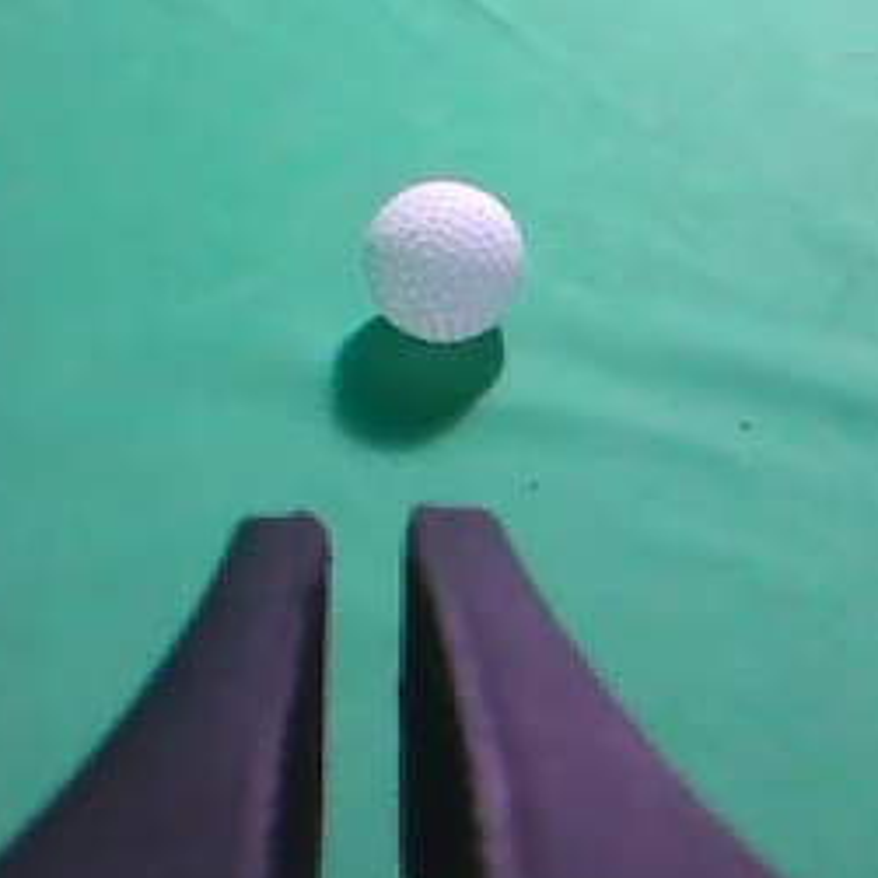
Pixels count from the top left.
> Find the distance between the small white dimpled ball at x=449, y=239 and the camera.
40.7 cm
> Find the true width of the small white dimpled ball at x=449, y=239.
3.7 cm
